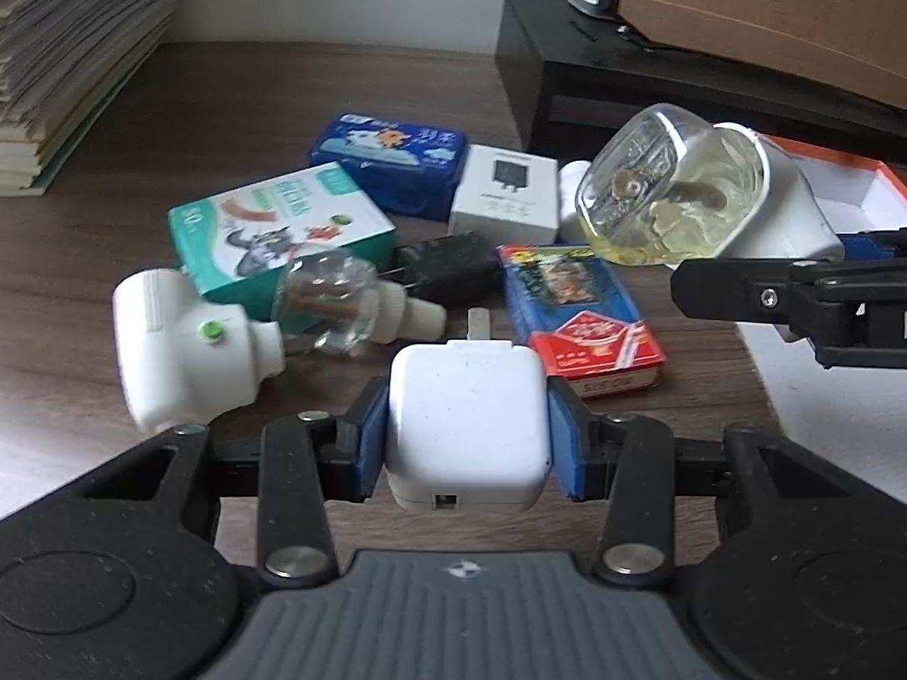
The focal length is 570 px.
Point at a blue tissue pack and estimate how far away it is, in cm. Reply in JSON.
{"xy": [408, 167], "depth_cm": 31.7}
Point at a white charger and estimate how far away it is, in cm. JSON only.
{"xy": [468, 444], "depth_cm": 12.7}
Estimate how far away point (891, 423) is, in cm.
25.0
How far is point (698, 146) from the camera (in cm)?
14.5
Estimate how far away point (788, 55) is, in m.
0.420
